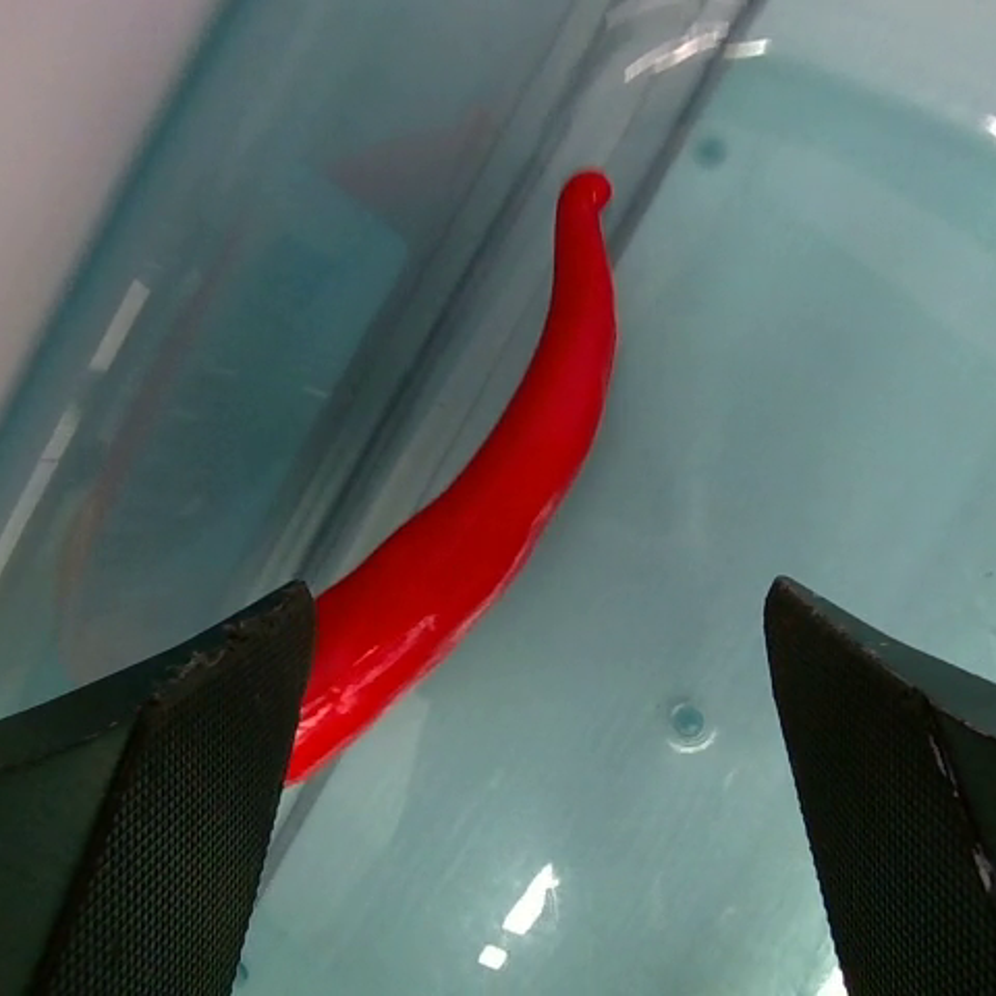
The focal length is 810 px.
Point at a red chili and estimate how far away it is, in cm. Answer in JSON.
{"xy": [499, 499], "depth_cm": 16.1}
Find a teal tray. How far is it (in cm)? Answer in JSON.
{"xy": [872, 418], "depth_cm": 18.1}
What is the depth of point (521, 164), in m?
0.182
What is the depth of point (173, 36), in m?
0.184
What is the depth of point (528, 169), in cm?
18.3
